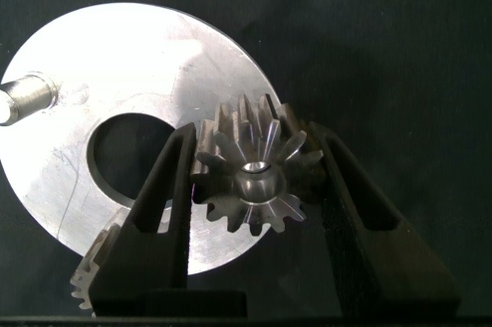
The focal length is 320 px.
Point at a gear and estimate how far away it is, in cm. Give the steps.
Location: (250, 163)
Edge pixels: (245, 223), (269, 100)
Size in the image = √((269 − 245)² + (223 − 100)²) = 125 px
Real size ≈ 4.1 cm
Distance from the camera = focal length × real size ÷ size in the image = 320 × 4.1 ÷ 125 = 10.5 cm
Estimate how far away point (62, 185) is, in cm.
15.9
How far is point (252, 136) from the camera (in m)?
0.10
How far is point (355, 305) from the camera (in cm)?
7.7
